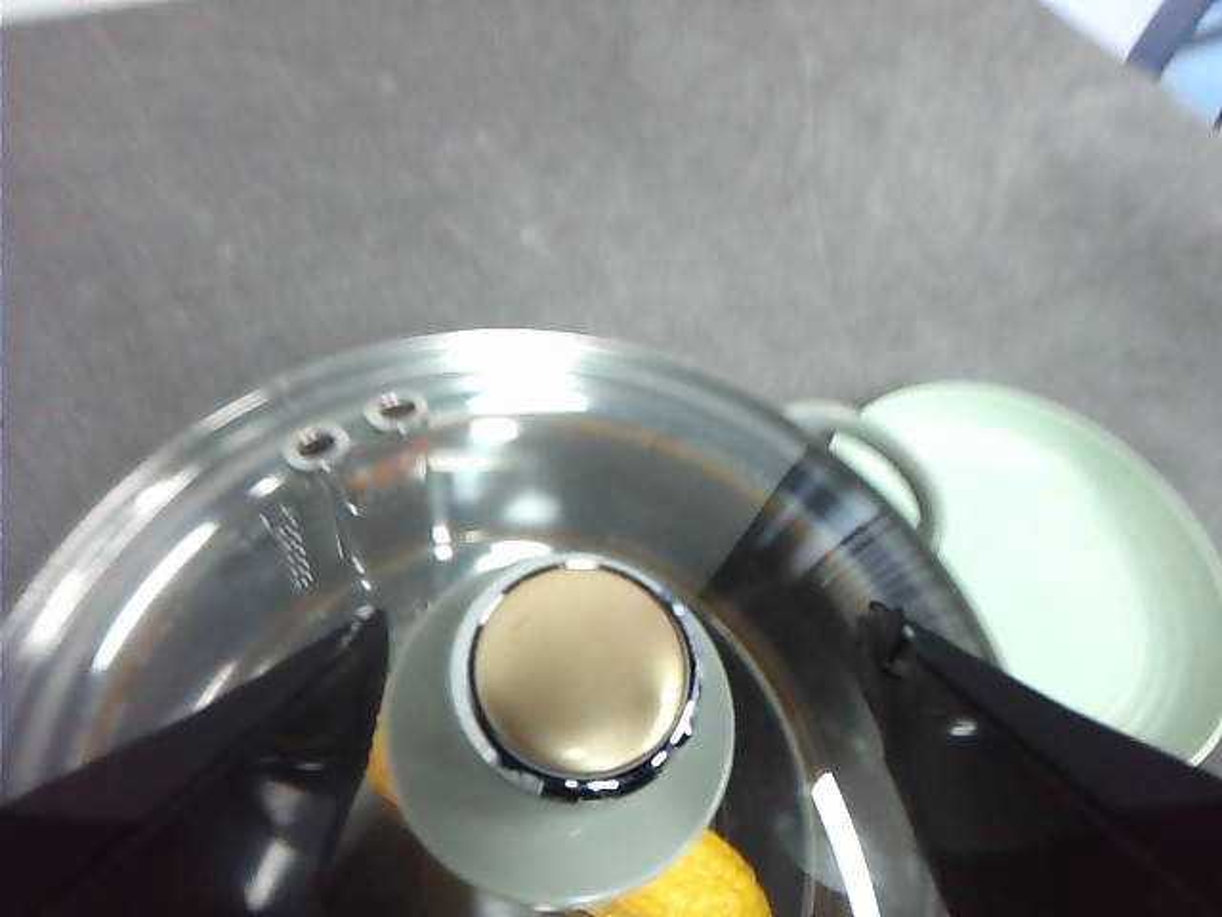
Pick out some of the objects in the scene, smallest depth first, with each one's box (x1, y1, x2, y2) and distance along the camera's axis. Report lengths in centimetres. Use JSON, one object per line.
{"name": "stainless steel pot", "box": [2, 331, 989, 917], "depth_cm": 26.2}
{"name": "light green plate", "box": [832, 382, 1222, 762], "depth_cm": 42.2}

